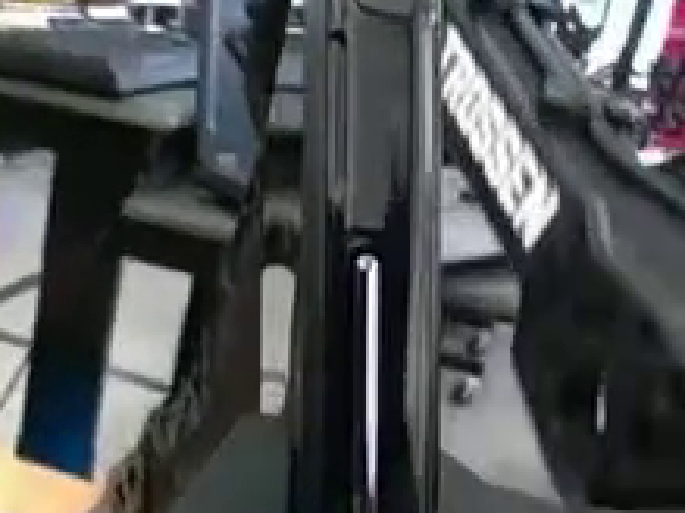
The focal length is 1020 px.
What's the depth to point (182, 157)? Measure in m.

0.999

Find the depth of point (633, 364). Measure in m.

0.251

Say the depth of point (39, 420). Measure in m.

1.006

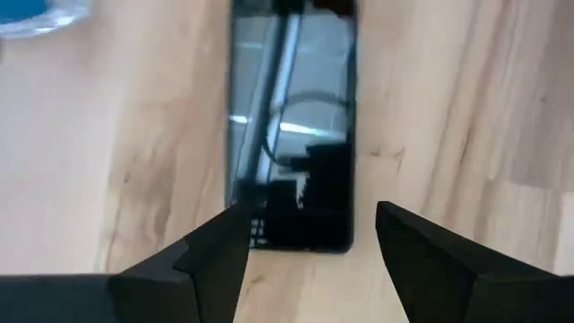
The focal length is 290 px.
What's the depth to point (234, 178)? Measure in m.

0.182

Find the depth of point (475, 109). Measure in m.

0.177

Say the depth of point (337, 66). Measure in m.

0.179

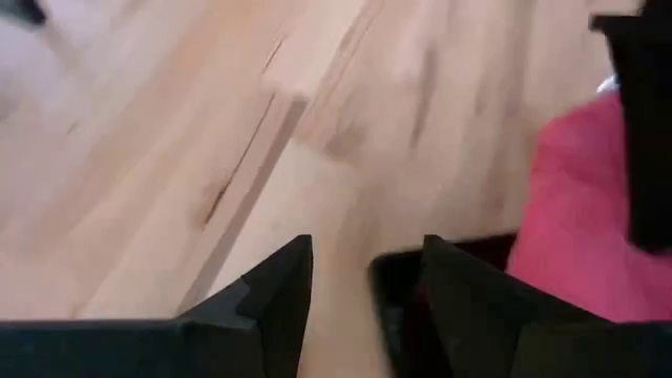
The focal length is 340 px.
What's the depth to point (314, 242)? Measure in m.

0.186

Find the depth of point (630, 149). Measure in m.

0.118

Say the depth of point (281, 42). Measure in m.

0.238

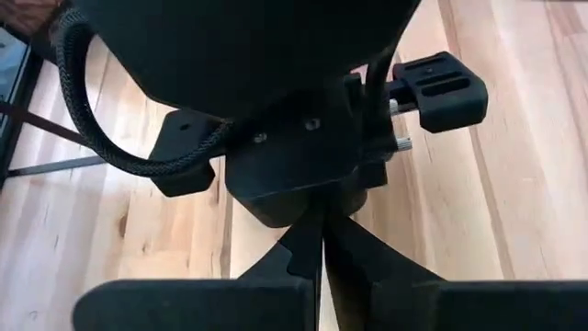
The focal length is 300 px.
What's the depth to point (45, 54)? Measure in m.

0.439

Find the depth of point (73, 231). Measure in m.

0.364

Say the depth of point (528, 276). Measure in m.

0.217

